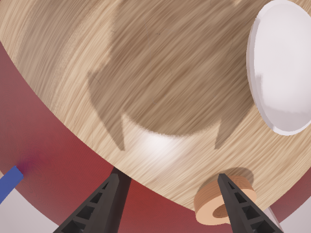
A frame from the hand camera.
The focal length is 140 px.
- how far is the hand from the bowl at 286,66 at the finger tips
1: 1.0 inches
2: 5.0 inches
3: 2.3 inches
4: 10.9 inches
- 2
